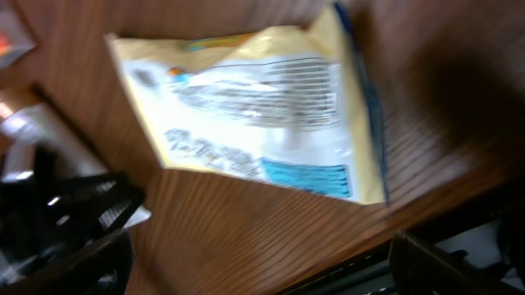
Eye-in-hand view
1. From the fingertips, how far forward (along the gripper axis) is the packet near <248, 102> (centimetres)?
9.5
2. is it lined up with the packet near <248, 102> within 4 centimetres or not
yes
